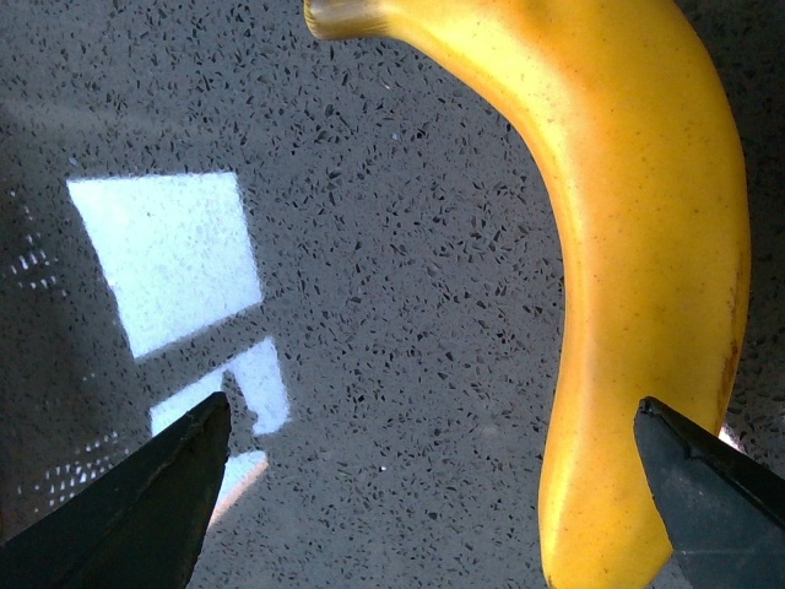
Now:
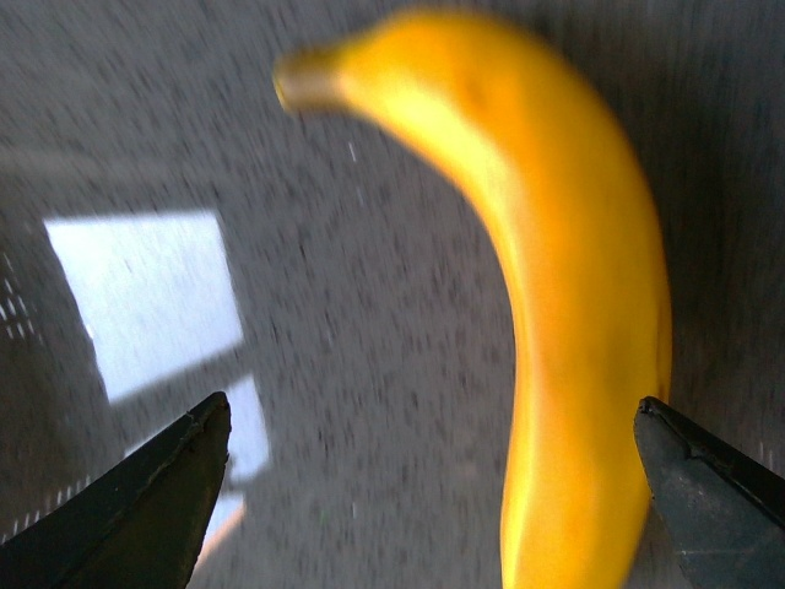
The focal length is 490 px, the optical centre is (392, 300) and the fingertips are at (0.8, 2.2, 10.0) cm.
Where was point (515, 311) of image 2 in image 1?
[567, 263]
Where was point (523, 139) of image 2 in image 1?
[591, 61]
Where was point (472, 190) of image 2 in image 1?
[526, 125]
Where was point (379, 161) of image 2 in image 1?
[417, 95]
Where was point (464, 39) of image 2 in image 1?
out of view
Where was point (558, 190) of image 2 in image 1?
[630, 122]
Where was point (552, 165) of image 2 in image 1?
[625, 91]
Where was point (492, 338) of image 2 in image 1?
[538, 292]
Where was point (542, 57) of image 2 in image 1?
out of view
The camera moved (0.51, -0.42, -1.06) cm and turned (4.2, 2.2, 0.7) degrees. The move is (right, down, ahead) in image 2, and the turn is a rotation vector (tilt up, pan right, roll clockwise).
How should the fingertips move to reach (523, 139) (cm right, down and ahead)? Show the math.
In image 1: (591, 61)
Lens distortion: small
With the camera's turn undone = (591, 61) rotated by (-4.2, -2.2, -0.7) degrees = (561, 105)
Parallax in x = 561 - 523 = 38 px
Pixels from centre = 561 - 392 = 169 px
Depth = (focal length * move right - pixels from centre * move ahead) / parallax = (490 * 0.51 - 169 * (-1.06)) / 38 = (249.9 - (-179.14)) / 38 = 429.04 / 38 = 11.3 cm
Right of the camera = (x - centre x) * depth / focal length = (523 - 392) * 11.3 / 490 = 3.0 cm
Down from the camera = (y - centre y) * depth / focal length = (139 - 300) * 11.3 / 490 = -3.7 cm
Offset = (right, down, depth) - fingertips = (3.0, -3.7, 11.3) - (0.8, 2.2, 10.0) = (2.2, -5.9, 1.3) cm
Between the fingers? no
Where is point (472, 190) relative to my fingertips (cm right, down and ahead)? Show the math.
In image 1: (526, 125)
Lens distortion: small
With the camera's turn undone = (526, 125) rotated by (-4.2, -2.2, -0.7) degrees = (501, 165)
Parallax in x = 501 - 472 = 29 px
Pixels from centre = 501 - 392 = 109 px
Depth = (focal length * move right - pixels from centre * move ahead) / parallax = (490 * 0.51 - 109 * (-1.06)) / 29 = (249.9 - (-115.54)) / 29 = 365.44 / 29 = 12.6 cm
Right of the camera = (x - centre x) * depth / focal length = (472 - 392) * 12.6 / 490 = 2.1 cm
Down from the camera = (y - centre y) * depth / focal length = (190 - 300) * 12.6 / 490 = -2.8 cm
Offset = (right, down, depth) - fingertips = (2.1, -2.8, 12.6) - (0.8, 2.2, 10.0) = (1.3, -5.0, 2.6) cm
Between the fingers? no
